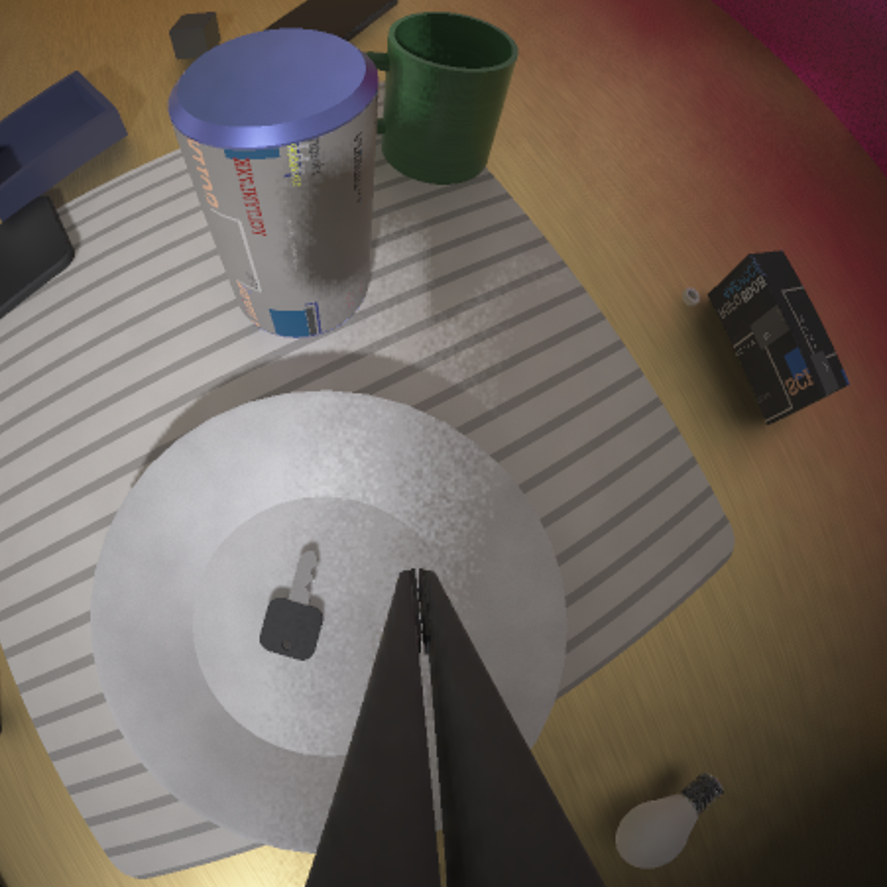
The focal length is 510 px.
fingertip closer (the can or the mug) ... can
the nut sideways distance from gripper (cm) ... right 17.1
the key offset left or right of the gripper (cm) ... left 4.4
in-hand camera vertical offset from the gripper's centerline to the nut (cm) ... up 6.5
